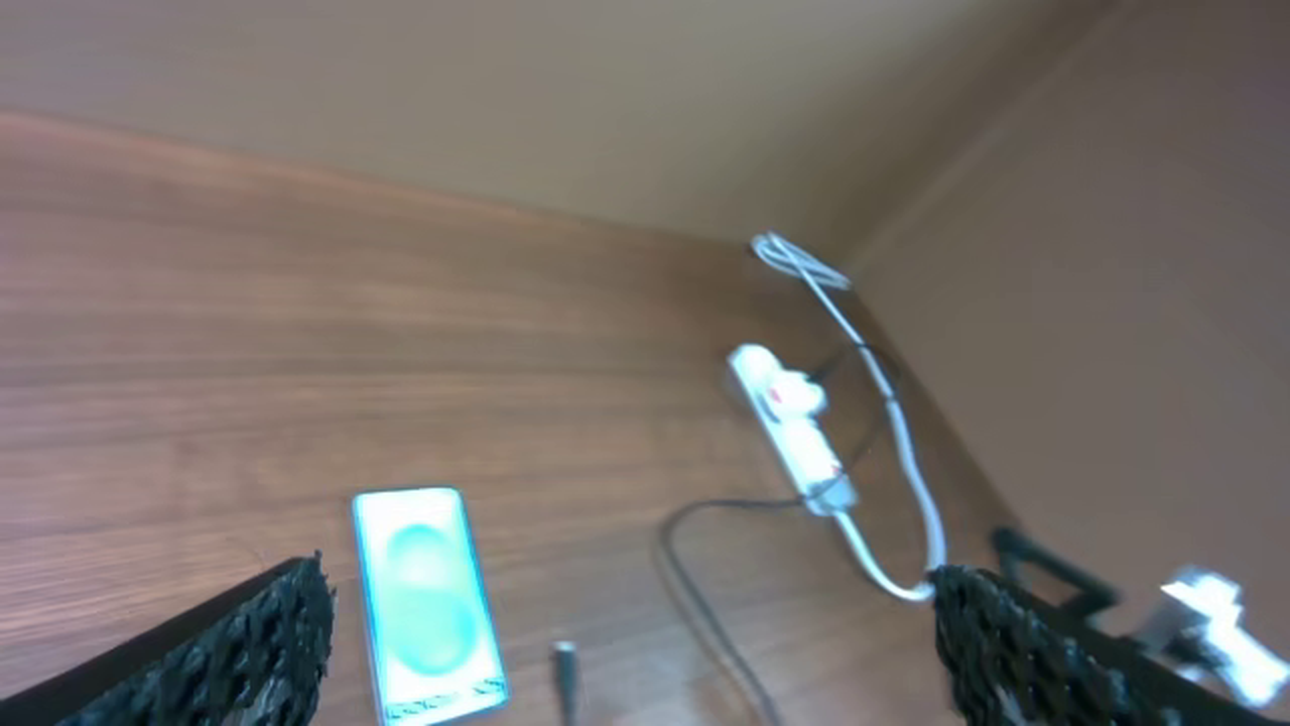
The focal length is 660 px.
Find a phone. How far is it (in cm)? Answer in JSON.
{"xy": [426, 603], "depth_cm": 39.6}
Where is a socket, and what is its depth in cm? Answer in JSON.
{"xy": [791, 426], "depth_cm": 70.2}
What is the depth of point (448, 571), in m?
0.415
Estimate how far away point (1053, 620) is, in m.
0.075
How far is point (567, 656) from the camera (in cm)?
43.0
